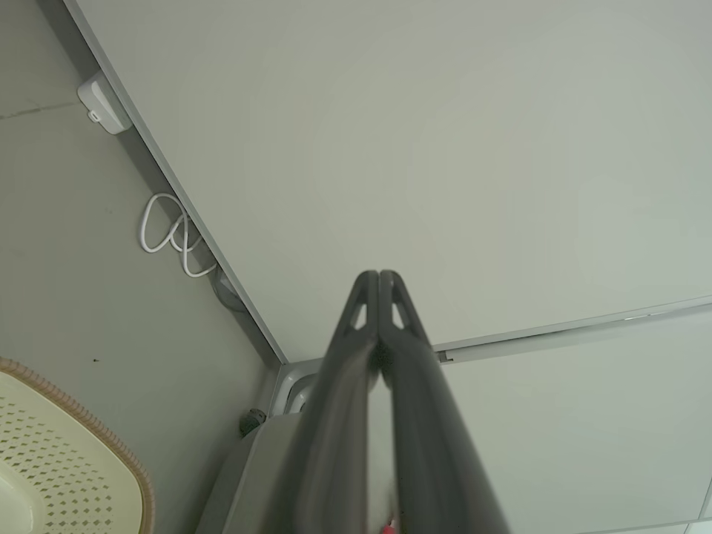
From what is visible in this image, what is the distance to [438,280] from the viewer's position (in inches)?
31.37

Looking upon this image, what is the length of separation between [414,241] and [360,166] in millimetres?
193

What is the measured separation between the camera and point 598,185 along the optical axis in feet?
2.090

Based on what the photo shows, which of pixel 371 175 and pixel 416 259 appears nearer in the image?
pixel 371 175

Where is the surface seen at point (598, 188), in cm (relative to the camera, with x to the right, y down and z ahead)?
(45.9, -14.9, 64.0)

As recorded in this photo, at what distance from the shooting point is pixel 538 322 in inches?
32.75

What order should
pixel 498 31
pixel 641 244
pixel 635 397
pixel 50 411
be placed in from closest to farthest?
pixel 50 411
pixel 498 31
pixel 641 244
pixel 635 397

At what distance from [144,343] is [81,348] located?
11.1 centimetres

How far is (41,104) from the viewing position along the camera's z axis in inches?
22.79

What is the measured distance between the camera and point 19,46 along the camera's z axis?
21.94 inches

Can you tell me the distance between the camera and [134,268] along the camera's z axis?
2.263 ft

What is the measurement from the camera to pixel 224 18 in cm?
56.6

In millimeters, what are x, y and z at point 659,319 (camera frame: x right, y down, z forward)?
(711, 124, 781)

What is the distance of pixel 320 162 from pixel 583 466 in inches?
49.30

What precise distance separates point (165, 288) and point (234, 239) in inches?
6.46

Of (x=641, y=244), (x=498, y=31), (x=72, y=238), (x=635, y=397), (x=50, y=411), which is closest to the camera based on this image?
(x=50, y=411)

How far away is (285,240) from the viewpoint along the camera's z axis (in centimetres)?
78.1

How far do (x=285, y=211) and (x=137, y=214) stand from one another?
0.277 m

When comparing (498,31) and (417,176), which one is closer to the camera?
(498,31)

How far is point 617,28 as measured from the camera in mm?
501

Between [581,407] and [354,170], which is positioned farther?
[581,407]

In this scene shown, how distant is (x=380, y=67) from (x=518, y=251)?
0.450 metres

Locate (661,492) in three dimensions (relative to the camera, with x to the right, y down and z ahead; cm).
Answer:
(106.9, 79.7, 116.1)
